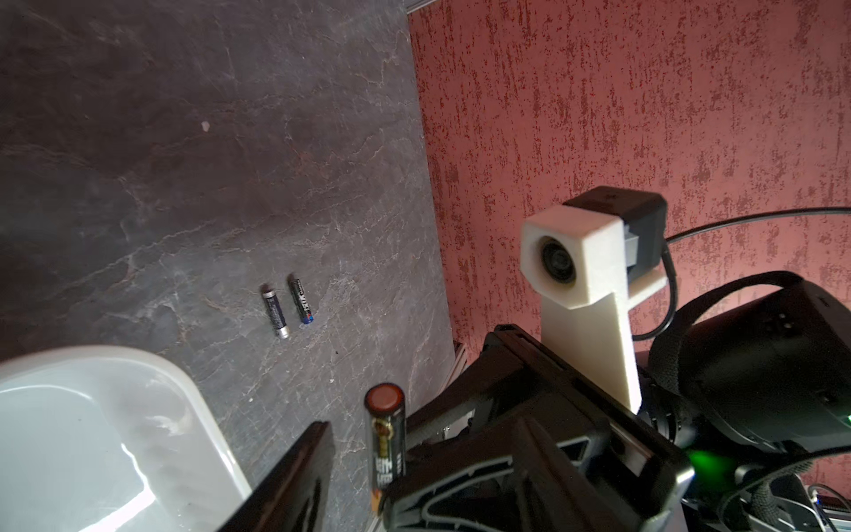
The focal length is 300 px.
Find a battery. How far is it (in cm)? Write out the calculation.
Position in the image: (385, 396)
Edges: (368, 448), (405, 447)
Apparent size = √((405 - 368)² + (448 - 447)²) = 37 px
True size ≈ 1.3 cm
Depth = focal length × true size / apparent size = 300 × 1.3 / 37 = 10.5 cm
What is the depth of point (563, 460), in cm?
7.4
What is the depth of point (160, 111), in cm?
19.8
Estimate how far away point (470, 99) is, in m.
0.62
